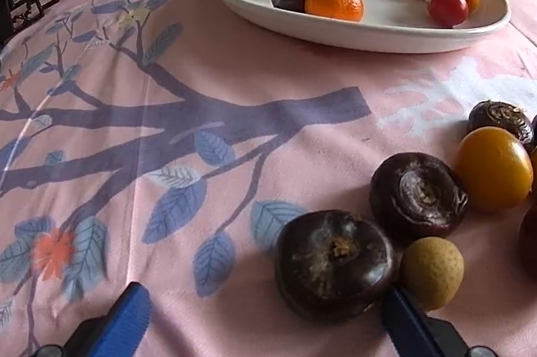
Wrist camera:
Would the dark brown fruit near x=335, y=265 go between two walls 24 millimetres apart?
no
How far are the white plate near x=377, y=28 and the dark brown fruit near x=335, y=265 from each other? I need it in mm. Just the number.
131
